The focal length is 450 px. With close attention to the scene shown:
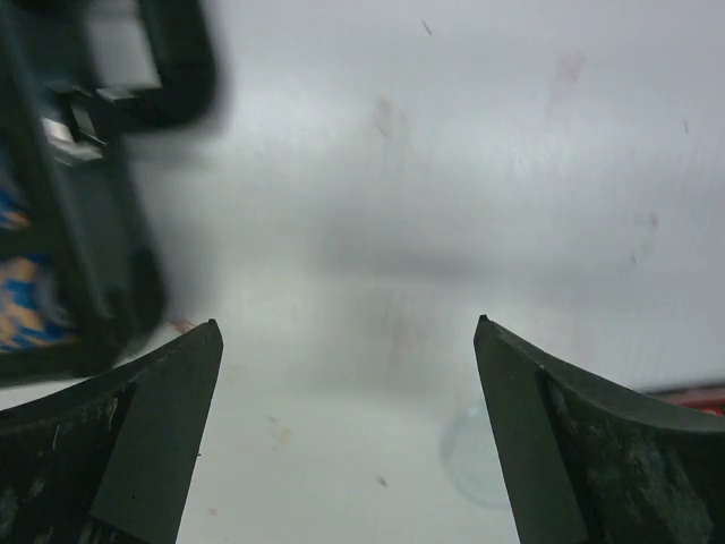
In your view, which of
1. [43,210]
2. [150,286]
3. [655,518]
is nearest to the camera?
[655,518]

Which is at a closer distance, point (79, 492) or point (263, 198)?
point (79, 492)

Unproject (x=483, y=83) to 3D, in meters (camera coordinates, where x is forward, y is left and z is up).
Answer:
(0.195, -0.052, 0.084)

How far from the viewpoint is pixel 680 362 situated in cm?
21.6

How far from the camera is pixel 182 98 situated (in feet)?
0.631

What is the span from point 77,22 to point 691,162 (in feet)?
0.922

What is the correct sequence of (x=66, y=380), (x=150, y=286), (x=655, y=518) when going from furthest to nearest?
1. (x=150, y=286)
2. (x=66, y=380)
3. (x=655, y=518)

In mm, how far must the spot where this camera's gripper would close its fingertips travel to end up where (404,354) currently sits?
88

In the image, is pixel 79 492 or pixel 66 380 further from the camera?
pixel 66 380

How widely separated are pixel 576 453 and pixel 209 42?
20.6 cm

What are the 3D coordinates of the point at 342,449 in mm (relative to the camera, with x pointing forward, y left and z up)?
(247, 13, -97)

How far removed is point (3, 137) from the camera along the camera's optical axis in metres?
0.166

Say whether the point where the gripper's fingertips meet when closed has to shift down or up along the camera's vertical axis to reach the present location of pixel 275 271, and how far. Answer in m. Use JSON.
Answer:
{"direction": "up", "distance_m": 0.021}

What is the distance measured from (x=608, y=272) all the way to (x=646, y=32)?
4.08 inches

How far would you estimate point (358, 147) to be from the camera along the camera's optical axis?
0.681 feet

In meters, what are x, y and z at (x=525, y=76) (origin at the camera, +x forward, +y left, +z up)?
(0.193, -0.070, 0.086)

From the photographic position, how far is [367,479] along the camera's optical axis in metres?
0.250

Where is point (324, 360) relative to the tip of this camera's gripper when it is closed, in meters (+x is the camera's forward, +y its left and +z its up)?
(0.086, 0.016, -0.026)

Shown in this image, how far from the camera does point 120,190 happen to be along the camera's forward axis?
207 mm

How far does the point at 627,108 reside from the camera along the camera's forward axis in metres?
0.192

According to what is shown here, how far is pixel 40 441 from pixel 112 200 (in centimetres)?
16.0

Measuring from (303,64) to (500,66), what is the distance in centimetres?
8.8

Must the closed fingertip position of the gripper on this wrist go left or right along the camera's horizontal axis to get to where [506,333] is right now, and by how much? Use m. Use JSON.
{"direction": "right", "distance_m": 0.047}

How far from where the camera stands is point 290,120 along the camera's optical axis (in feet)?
0.681

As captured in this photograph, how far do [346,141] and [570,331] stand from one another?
0.143 meters

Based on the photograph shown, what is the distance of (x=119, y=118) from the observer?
0.611 feet

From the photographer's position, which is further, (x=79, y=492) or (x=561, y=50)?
(x=561, y=50)
